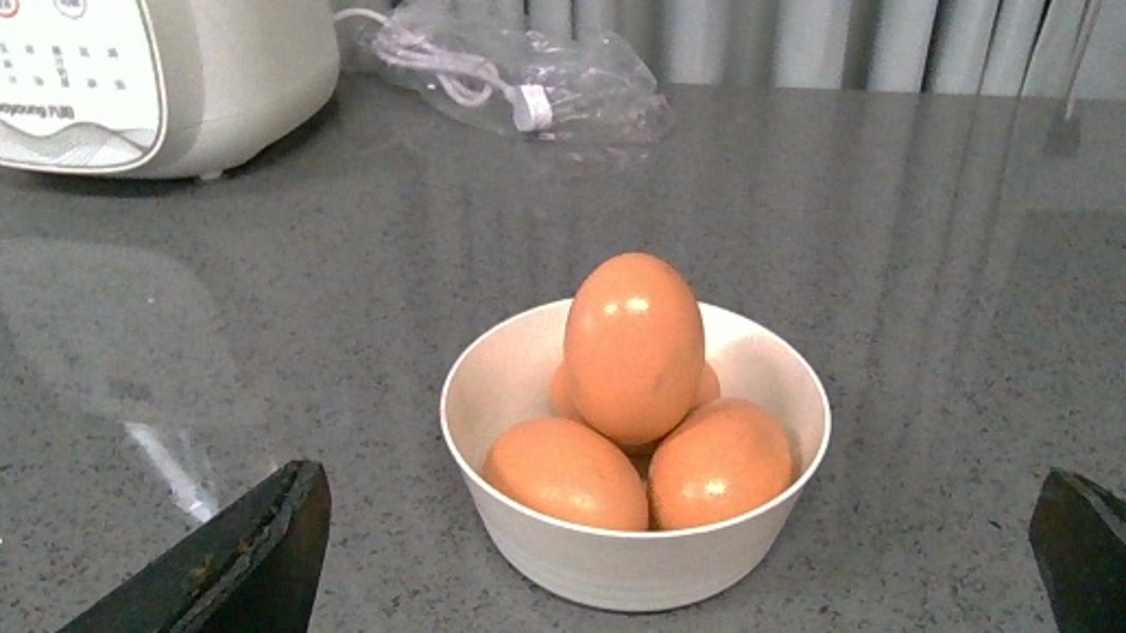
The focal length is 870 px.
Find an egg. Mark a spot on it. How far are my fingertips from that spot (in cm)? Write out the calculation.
Where the fingertips would meet: at (665, 494), depth ≈ 10.0 cm
Egg: at (631, 343), depth ≈ 24.9 cm
Forward = object depth − fingertip depth = 24.9 − 10.0 = 14.9 cm
Right of the fingertips ≈ 0.2 cm
Down from the fingertips ≈ -1.0 cm
Total distance = √(forward² + right² + down²) = √(14.9² + 0.2² + (-1.0)²) = 14.9 cm
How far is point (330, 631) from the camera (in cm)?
24.6
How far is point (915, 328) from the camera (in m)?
0.392
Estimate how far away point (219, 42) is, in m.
0.467
